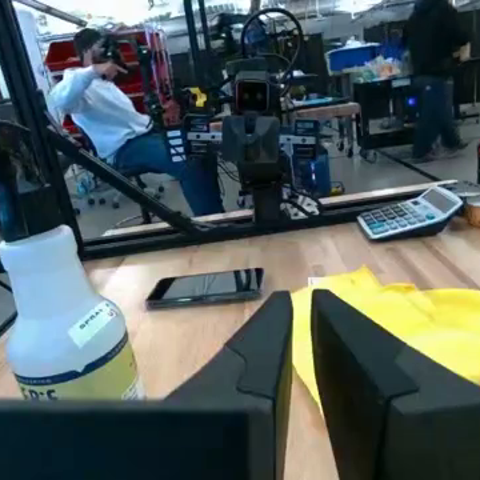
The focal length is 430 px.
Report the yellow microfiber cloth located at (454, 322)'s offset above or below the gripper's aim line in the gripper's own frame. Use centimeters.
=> Move 16 cm down.
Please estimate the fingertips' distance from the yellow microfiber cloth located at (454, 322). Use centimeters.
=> Close to 35 cm.
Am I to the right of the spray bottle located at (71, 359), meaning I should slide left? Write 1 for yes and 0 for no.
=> 1
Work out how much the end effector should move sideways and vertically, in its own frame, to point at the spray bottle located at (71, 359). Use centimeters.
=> Move 11 cm left and 8 cm down.
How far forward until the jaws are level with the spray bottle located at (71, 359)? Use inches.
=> That'd be 4 in.
